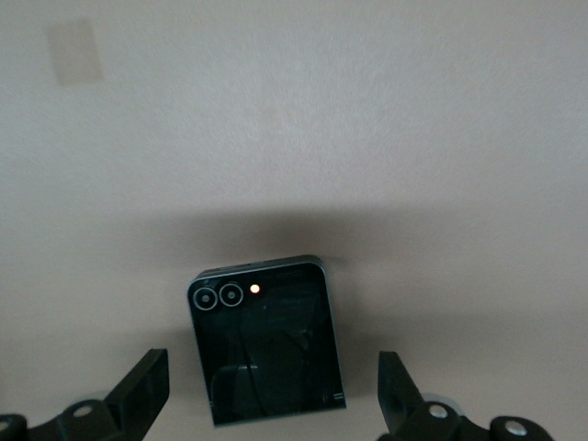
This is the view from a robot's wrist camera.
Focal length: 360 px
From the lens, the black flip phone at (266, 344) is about 6.8 inches away.
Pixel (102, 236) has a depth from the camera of 7.3 inches.
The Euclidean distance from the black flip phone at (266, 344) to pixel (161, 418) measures 3.4 inches.
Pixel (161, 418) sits 7.9 inches from the camera.
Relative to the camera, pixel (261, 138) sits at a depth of 7.1 inches.
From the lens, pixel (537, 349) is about 7.7 inches away.
